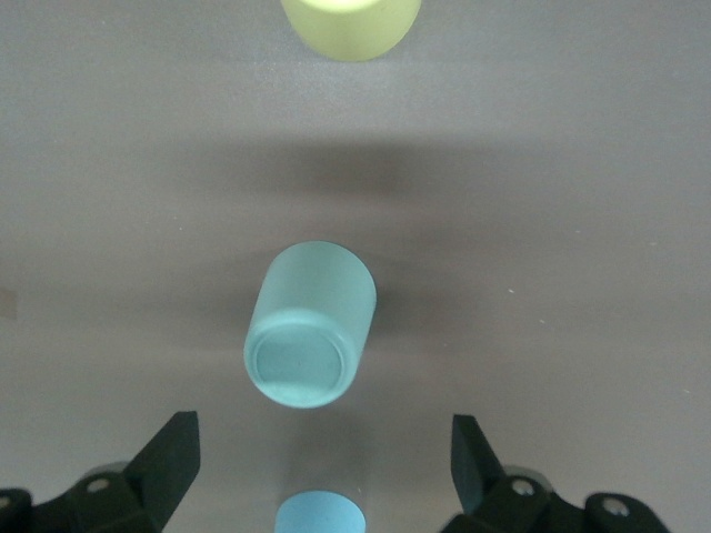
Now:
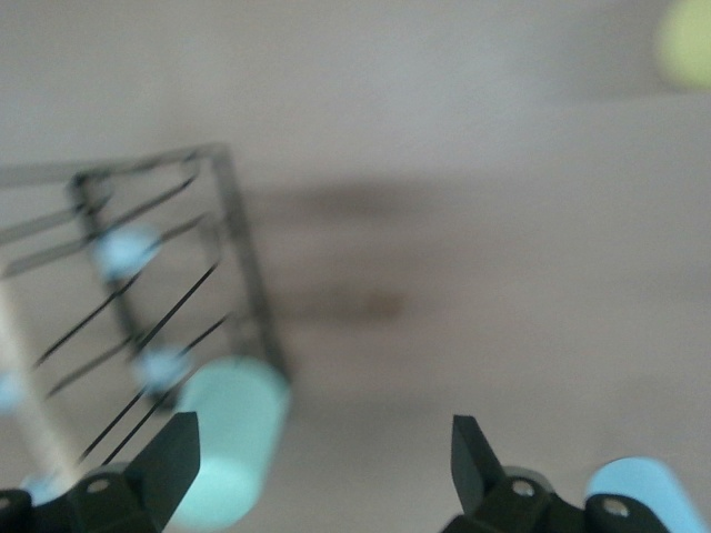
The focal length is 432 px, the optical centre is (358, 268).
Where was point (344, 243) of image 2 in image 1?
out of view
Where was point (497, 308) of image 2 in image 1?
[121, 323]
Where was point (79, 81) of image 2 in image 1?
out of view
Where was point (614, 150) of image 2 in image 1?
[226, 140]
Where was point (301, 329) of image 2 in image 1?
out of view
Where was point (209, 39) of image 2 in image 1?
out of view
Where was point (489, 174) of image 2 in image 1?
[77, 159]
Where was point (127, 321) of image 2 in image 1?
out of view
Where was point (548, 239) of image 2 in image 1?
[165, 245]
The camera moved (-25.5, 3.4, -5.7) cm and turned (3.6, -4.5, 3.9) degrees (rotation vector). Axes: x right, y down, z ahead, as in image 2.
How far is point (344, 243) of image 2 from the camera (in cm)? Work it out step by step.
Same point in image 1: out of view, so can't triangulate
Estimated depth ≈ 35.8 cm
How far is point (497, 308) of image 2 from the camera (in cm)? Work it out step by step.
Same point in image 1: (121, 323)
Lens distortion: small
Corrected for the turn = (121, 323) rotated by (-3.6, 4.5, -3.9) degrees = (166, 363)
Shift in x = 166 - 497 = -331 px
Pixels from centre = 166 - 358 = -192 px
Depth = (focal length · move right - pixels from centre · move ahead) / shift = (432 · (-25.5) - (-192) · (-5.7)) / (-331) = (-11016 - 1094.4) / (-331) = -12110.4 / (-331) = 36.6 cm
